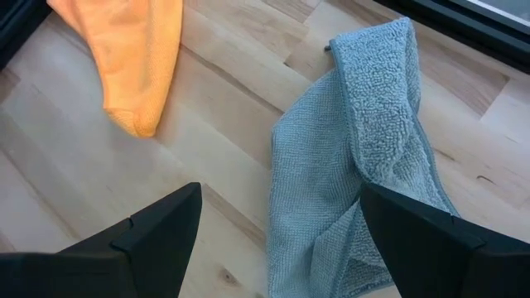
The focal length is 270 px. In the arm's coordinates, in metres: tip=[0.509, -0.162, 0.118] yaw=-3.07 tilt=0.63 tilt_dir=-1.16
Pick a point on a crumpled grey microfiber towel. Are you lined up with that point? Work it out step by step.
Crumpled grey microfiber towel: at (363, 173)
Going straight down, the gripper lands at: (310, 204)
Gap right in the picture: about 0.036 m
Gap up in the picture: about 0.018 m
Picture right, in the arm's axes = (cos(yaw), sin(yaw)) = (cos(-3.07), sin(-3.07)) = (-0.997, -0.072)
Picture up, in the arm's axes = (-sin(yaw), cos(yaw)) = (0.072, -0.997)
Move = gap right * picture right + gap up * picture up = 0.036 * (-0.997, -0.072) + 0.018 * (0.072, -0.997) = (-0.035, -0.021) m
Target = tip + move = (0.509, -0.162) + (-0.035, -0.021) = (0.474, -0.183) m
Length of the move = sqrt((-0.035)^2 + (-0.021)^2) = 0.041 m
Lined up (within 0.02 m)? 0.041 >= 0.02, so no
